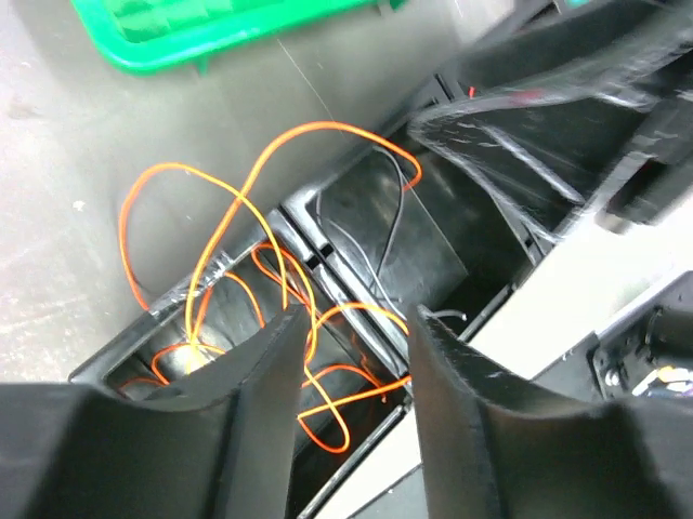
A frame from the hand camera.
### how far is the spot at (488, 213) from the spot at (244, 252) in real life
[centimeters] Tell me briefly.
Close to 18.3 cm.

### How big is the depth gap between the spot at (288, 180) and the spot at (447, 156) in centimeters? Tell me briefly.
10.7 cm.

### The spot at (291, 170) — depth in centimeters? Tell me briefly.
That's 29.2 cm.

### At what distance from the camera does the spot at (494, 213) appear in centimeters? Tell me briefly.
I'd estimate 29.6 cm.

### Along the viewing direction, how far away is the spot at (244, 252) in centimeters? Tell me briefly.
20.5 cm, roughly.

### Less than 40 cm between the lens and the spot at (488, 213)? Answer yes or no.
Yes.

